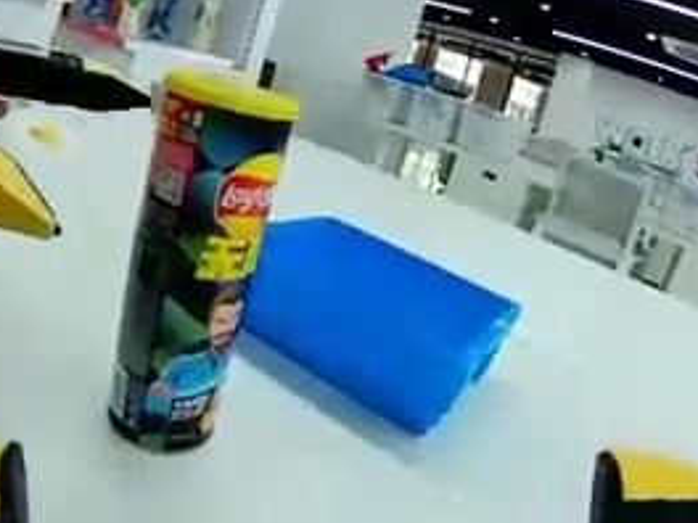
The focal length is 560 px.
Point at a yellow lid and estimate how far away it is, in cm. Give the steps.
Position in the image: (228, 91)
Edge pixels: (171, 73), (297, 111)
Span in pixels = sqrt((297 - 171)^2 + (111 - 73)^2) = 132 px
Actual span ≈ 6.2 cm
Depth = focal length * actual span / span in pixels = 560 * 6.2 / 132 = 26.3 cm
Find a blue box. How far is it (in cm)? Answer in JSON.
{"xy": [392, 328], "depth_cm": 37.8}
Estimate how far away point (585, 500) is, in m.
0.323
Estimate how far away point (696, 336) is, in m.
0.764
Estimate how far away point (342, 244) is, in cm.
58.0
